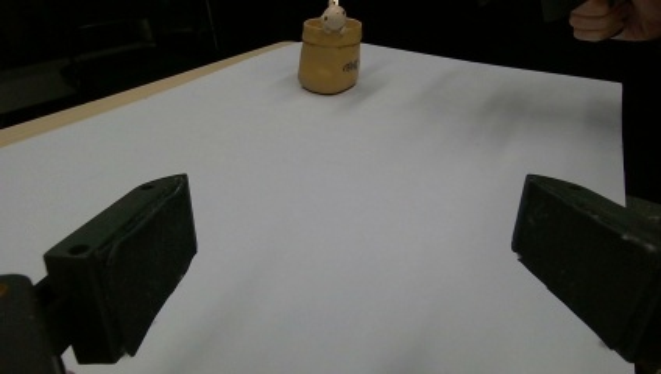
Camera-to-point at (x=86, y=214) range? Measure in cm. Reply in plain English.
It's roughly 24.6 centimeters from the lens.
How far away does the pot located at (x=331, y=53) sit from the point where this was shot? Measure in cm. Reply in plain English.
Maybe 40.6 centimeters.
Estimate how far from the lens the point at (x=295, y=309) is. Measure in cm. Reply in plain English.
It's about 18.7 centimeters away.
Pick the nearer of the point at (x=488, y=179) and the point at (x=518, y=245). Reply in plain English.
The point at (x=518, y=245) is closer to the camera.
